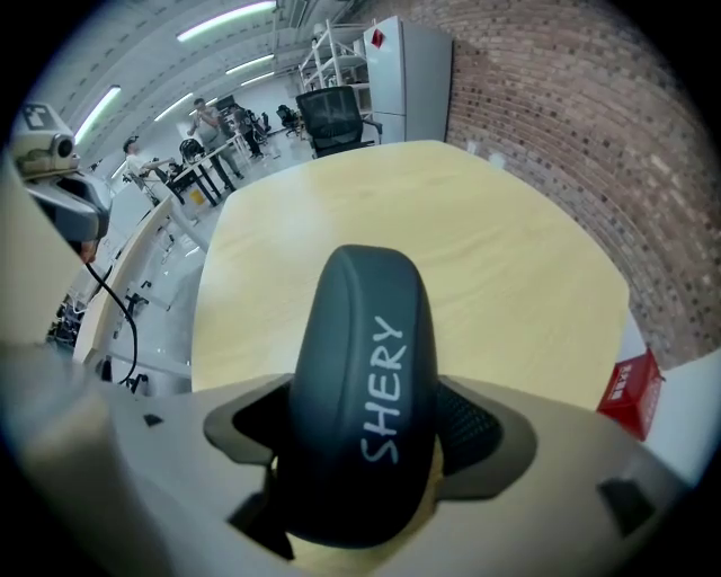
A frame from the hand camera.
Between pixel x=415, y=167 and pixel x=278, y=290, the more distant from the lens is pixel x=415, y=167.
The image puts pixel x=210, y=232 at a depth of 1575 millimetres.
Pixel x=469, y=365 lies at a distance from pixel x=250, y=364 of about 157 millimetres.
Pixel x=410, y=179 has a depth from the camera of 231 millimetres.
The distance between the lens and pixel x=250, y=364 is 110 millimetres.
